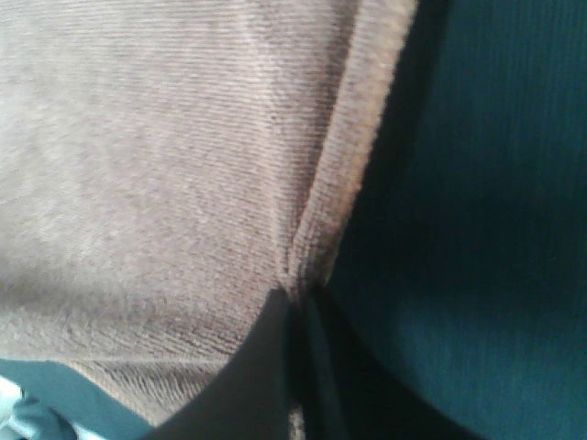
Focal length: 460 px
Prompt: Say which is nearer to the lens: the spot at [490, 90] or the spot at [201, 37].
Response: the spot at [490, 90]

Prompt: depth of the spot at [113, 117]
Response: 15.3 centimeters

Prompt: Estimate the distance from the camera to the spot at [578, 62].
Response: 8.8 centimeters

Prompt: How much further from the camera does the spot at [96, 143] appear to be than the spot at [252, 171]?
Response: 2.7 centimeters

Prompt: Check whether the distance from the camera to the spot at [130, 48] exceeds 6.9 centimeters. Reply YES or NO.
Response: YES

